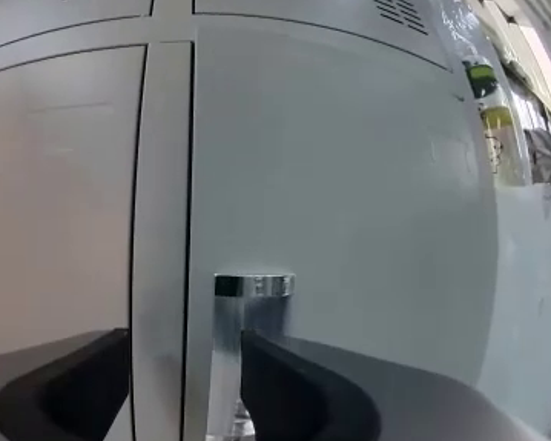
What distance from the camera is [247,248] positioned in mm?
128

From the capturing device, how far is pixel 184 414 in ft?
0.369

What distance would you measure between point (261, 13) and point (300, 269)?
18.3 cm

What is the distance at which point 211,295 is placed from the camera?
0.119 meters

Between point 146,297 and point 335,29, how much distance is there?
0.237m

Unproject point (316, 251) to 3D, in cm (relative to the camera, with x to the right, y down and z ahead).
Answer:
(2.4, 1.8, 14.1)

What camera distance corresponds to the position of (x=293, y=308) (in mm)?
134

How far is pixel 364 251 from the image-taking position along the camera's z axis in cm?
15.1

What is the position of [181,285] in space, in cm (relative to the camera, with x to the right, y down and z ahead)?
(-4.9, 3.6, 11.7)

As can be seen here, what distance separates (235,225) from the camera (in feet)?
0.415

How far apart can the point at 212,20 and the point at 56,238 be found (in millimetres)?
184

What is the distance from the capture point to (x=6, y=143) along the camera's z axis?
0.262 feet

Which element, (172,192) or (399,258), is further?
(399,258)

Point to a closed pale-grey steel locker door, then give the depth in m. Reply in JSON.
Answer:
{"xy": [344, 208], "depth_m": 0.148}

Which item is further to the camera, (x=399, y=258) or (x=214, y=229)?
(x=399, y=258)

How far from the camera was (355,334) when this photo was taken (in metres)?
0.147

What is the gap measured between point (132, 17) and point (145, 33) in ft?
0.071

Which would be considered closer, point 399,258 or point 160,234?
point 160,234
